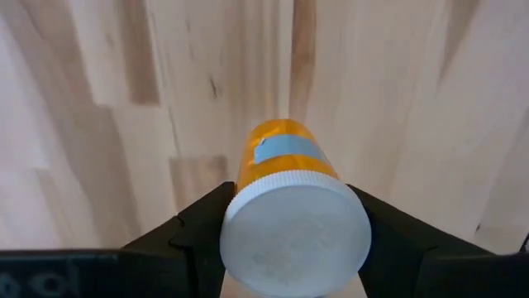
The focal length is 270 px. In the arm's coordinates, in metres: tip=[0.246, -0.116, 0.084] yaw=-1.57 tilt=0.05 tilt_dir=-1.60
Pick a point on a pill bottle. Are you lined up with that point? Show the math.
Pill bottle: pixel (285, 149)
Where the gripper would land: (290, 198)
Gap right in the image ~ -0.003 m
Gap up in the image ~ 0.024 m
Image right, in the arm's axes = (cos(yaw), sin(yaw)) = (cos(-1.57), sin(-1.57)) = (0.001, -1.000)
Image up, in the arm's axes = (-sin(yaw), cos(yaw)) = (1.000, 0.001)
Move = gap right * image right + gap up * image up = -0.003 * (0.001, -1.000) + 0.024 * (1.000, 0.001) = (0.024, 0.003) m
Goal = tip + move = (0.246, -0.116) + (0.024, 0.003) = (0.270, -0.113) m
Distance to move = sqrt(0.024**2 + 0.003**2) = 0.024 m
Lined up (within 0.02 m)? 0.024 >= 0.02, so no
